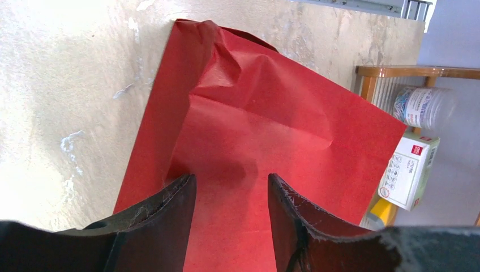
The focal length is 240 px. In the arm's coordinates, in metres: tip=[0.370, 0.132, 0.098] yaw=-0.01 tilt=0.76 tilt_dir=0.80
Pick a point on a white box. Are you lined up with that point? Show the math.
White box: pixel (407, 172)
Spot straight below the gripper: (220, 169)
Gap right in the picture ≈ 0.318 m
Gap up in the picture ≈ -0.093 m
Picture right, in the arm's axes = (cos(yaw), sin(yaw)) = (cos(-0.01), sin(-0.01)) = (1.000, -0.010)
Picture up, in the arm's axes = (-sin(yaw), cos(yaw)) = (0.010, 1.000)
Move = gap right · picture right + gap up · picture up = 0.318 · (1.000, -0.010) + (-0.093) · (0.010, 1.000) = (0.317, -0.096) m
Target = tip + move = (0.370, 0.132) + (0.317, -0.096) = (0.687, 0.036) m
Length of the move = √(0.317² + (-0.096)²) = 0.331 m
Lined up (within 0.02 m)? 0.331 ≥ 0.02, so no
